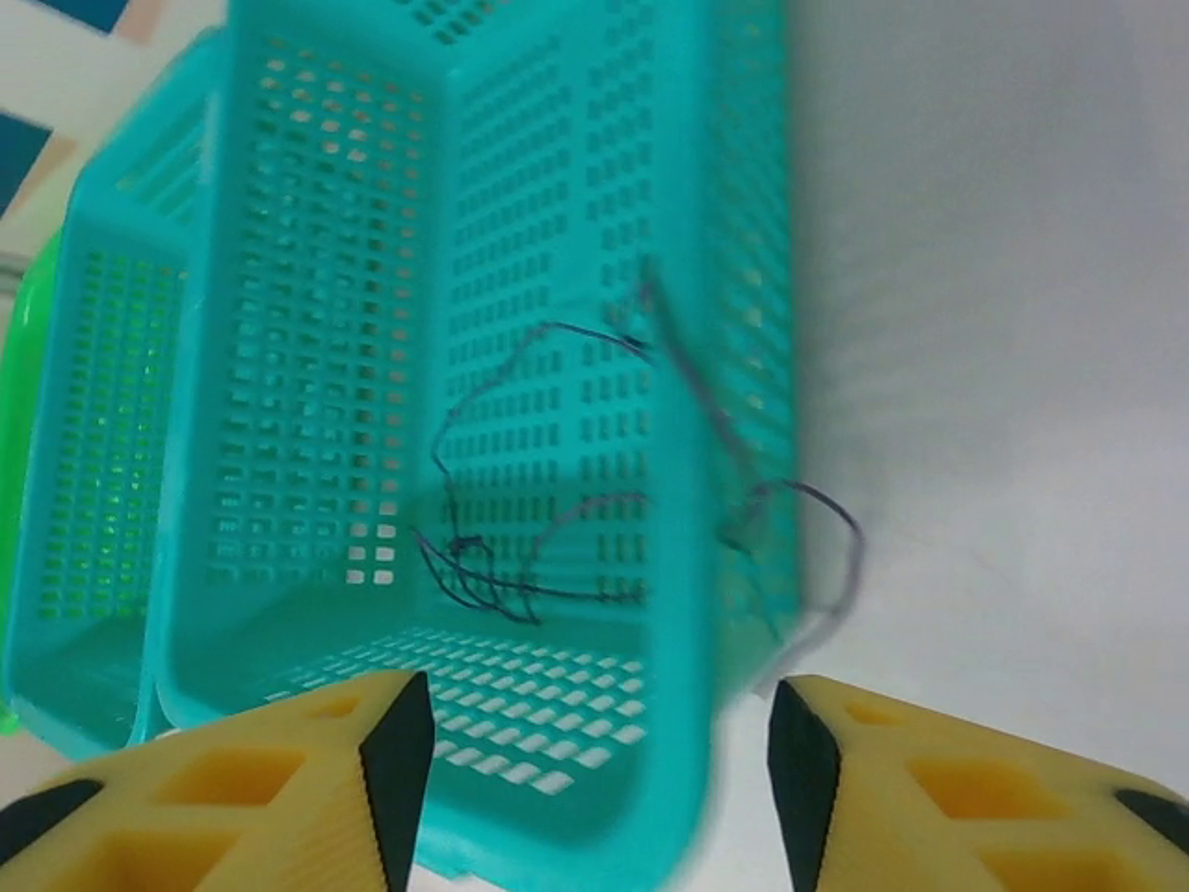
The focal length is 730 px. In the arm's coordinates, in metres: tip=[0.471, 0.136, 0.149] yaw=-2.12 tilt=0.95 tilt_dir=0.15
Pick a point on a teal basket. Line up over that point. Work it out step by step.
Teal basket: pixel (80, 692)
Where the gripper would land: (936, 652)
Gap right in the image ≈ -0.432 m
Gap up in the image ≈ -0.042 m
Image right, in the arm's axes = (cos(yaw), sin(yaw)) = (cos(-2.12), sin(-2.12)) = (-0.522, -0.853)
Image up, in the arm's axes = (-sin(yaw), cos(yaw)) = (0.853, -0.522)
Move = gap right × image right + gap up × image up = -0.432 × (-0.522, -0.853) + (-0.042) × (0.853, -0.522) = (0.190, 0.390) m
Goal = tip + move = (0.471, 0.136) + (0.190, 0.390) = (0.661, 0.526) m
Distance to move = √(0.190² + 0.390²) = 0.434 m
Lined up to begin with (within 0.02 m)? 0.434 ≥ 0.02, so no
